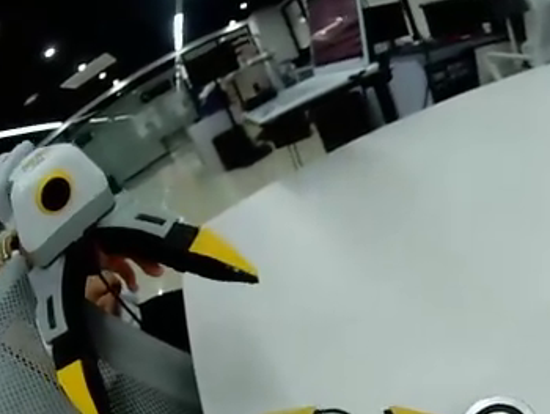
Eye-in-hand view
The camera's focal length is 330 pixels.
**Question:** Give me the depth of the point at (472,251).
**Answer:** 23.2 cm

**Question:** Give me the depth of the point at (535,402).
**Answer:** 11.1 cm

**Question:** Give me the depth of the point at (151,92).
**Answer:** 501.7 cm

